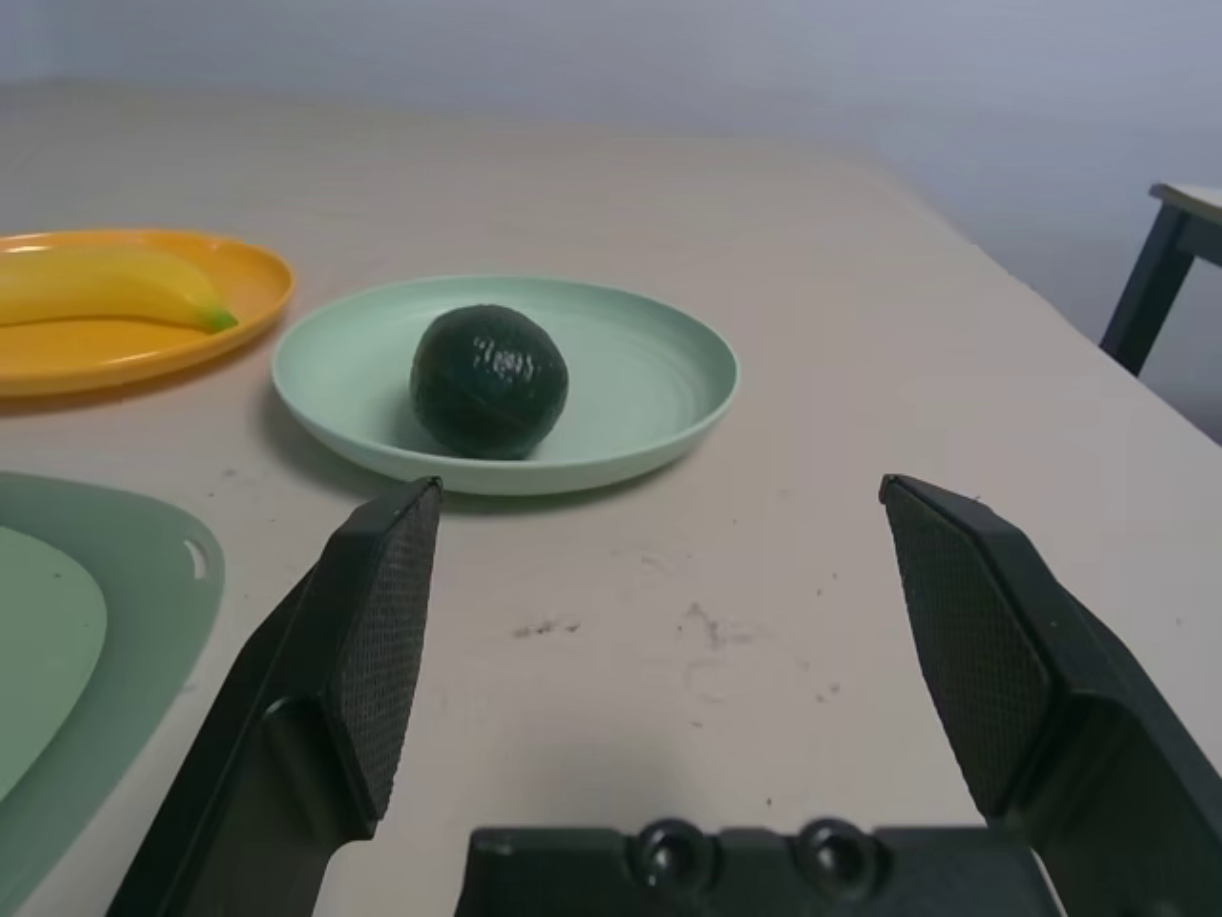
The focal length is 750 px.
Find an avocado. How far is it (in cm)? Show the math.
Position in the image: (487, 379)
Opposite edges: (409, 382), (568, 382)
Span in pixels = 568 - 409 = 159 px
Actual span ~ 5.4 cm
Distance = focal length * actual span / span in pixels = 750 * 5.4 / 159 = 25.5 cm
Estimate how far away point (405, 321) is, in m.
0.35
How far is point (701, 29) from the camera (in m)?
0.88
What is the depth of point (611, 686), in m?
0.19
